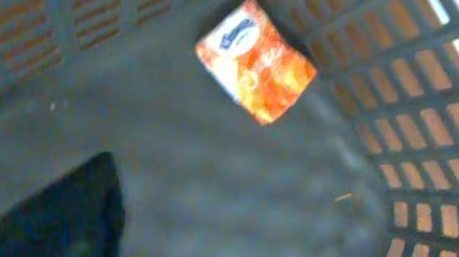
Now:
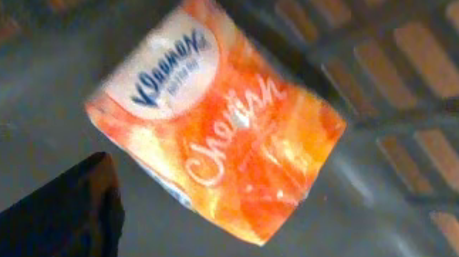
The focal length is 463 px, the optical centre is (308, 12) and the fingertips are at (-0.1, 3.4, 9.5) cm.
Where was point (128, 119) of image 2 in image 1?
[216, 55]
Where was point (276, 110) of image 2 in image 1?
[283, 59]
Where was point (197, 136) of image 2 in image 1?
[246, 66]
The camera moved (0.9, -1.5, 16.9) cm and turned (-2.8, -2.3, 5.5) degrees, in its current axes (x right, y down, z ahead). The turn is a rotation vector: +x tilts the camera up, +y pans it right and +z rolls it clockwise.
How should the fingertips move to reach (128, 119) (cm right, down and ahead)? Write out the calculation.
Same point in image 1: (216, 55)
Lens distortion: small
Without the rotation = (216, 55) rotated by (2.8, 2.3, -5.5) degrees = (239, 40)
Shift in x = 239 − 128 = 111 px
Pixels from centre = 239 − 308 = -69 px
Depth = (focal length × move right − pixels from centre × move ahead) / shift = (463 × 0.9 − (-69) × 16.9) / 111 = (416.7 − (-1166.1)) / 111 = 1582.8 / 111 = 14.3 cm
Right of the camera = (x − centre x) × depth / focal length = (128 − 308) × 14.3 / 463 = -5.6 cm
Down from the camera = (y − centre y) × depth / focal length = (119 − 12) × 14.3 / 463 = 3.3 cm
From the fingertips = (right, down, depth) − fingertips = (-5.6, 3.3, 14.3) − (-0.1, 3.4, 9.5) = (-5.5, -0.1, 4.8) cm
If I closed now, would that point be between the fingertips? no
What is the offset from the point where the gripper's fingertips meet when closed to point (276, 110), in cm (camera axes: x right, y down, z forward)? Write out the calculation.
Same point in image 1: (283, 59)
Lens distortion: small
Without the rotation = (283, 59) rotated by (2.8, 2.3, -5.5) degrees = (305, 38)
Shift in y = 38 − 110 = -72 px
Pixels from centre = 38 − 12 = 26 px
Depth = (focal length × move down − pixels from centre × move ahead) / shift = (463 × (-1.5) − 26 × 16.9) / (-72) = (-694.5 − 439.4) / (-72) = -1133.9 / (-72) = 15.7 cm
Right of the camera = (x − centre x) × depth / focal length = (276 − 308) × 15.7 / 463 = -1.1 cm
Down from the camera = (y − centre y) × depth / focal length = (110 − 12) × 15.7 / 463 = 3.3 cm
From the fingertips = (right, down, depth) − fingertips = (-1.1, 3.3, 15.7) − (-0.1, 3.4, 9.5) = (-1.0, -0.1, 6.2) cm
If I closed now, would that point be between the fingertips? no
